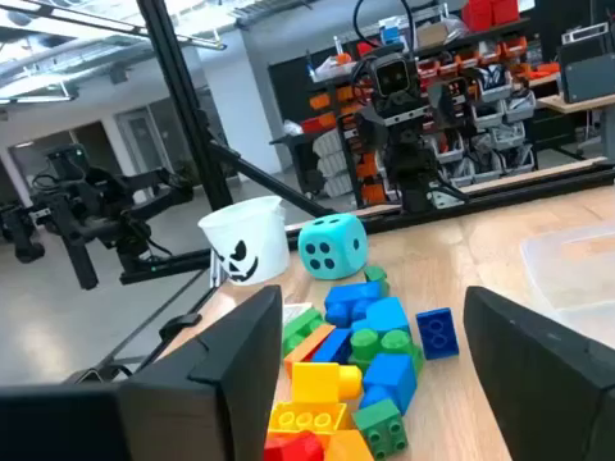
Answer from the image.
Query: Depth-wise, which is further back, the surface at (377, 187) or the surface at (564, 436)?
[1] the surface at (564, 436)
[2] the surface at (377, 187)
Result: 2
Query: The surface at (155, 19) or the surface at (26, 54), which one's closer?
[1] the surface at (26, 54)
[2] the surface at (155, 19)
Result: 2
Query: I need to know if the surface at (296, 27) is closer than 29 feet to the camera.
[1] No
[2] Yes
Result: 2
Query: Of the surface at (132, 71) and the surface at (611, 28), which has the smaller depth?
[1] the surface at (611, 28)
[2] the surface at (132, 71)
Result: 1
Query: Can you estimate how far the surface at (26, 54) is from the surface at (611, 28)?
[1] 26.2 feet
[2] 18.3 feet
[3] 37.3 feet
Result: 2
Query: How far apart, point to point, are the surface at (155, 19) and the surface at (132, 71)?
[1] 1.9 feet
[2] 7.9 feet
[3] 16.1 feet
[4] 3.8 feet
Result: 3
